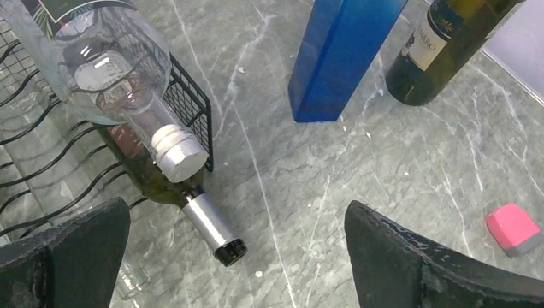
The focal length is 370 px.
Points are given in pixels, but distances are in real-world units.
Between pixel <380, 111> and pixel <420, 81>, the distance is 6.1 cm.
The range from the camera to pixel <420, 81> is 47.5 cm.
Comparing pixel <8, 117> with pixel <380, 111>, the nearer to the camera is pixel <8, 117>.
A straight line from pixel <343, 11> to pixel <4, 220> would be 39.1 cm long.
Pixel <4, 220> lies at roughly 36.5 cm from the camera.
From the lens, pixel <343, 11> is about 31.7 cm away.
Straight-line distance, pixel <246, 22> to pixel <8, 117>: 33.5 cm.
